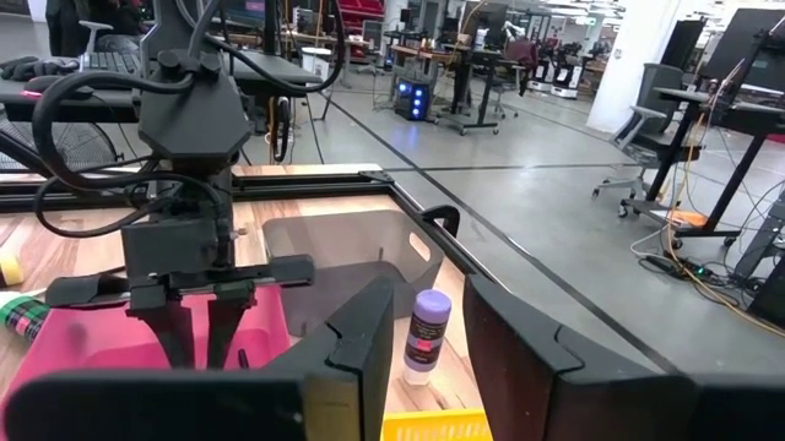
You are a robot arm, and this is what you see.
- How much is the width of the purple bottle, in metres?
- It's about 0.032 m across.
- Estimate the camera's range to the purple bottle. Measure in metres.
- Its depth is about 0.358 m.
